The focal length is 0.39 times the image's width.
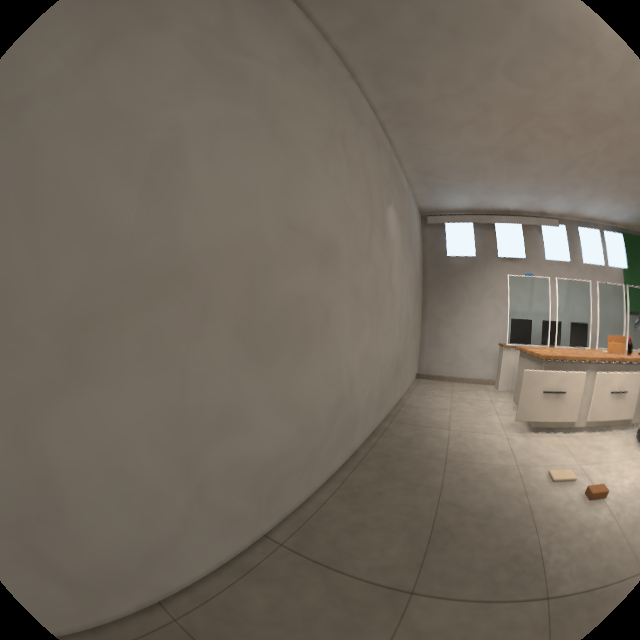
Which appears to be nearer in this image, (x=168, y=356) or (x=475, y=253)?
(x=168, y=356)

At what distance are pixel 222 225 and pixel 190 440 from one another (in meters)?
0.629

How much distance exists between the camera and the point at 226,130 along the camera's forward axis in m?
0.603

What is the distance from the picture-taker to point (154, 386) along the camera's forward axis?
0.501 metres

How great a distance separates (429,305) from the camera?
437.1cm

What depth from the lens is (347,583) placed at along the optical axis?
0.565 meters

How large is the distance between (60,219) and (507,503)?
2.125m

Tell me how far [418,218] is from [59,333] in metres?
4.906

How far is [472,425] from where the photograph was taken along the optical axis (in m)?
2.062

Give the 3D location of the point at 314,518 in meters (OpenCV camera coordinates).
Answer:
(-0.028, 1.003, 0.979)

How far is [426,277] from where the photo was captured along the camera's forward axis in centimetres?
440.3

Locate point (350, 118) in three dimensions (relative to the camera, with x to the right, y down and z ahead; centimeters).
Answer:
(22.8, -150.6, 142.6)

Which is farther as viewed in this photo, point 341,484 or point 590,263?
point 590,263

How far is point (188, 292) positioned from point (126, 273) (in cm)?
18.0

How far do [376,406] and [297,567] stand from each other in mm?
1605

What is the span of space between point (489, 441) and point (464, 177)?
3432 millimetres

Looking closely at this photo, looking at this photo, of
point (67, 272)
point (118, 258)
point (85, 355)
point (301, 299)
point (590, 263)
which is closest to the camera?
point (67, 272)

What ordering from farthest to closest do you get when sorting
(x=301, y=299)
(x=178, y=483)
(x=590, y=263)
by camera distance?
(x=590, y=263), (x=301, y=299), (x=178, y=483)

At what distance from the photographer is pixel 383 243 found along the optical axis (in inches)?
81.23

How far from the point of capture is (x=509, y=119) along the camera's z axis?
1441 mm

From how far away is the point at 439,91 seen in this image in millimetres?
1434

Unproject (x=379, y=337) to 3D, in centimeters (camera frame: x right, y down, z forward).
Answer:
(49.8, 14.6, 203.9)

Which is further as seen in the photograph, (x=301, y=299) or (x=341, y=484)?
(x=341, y=484)
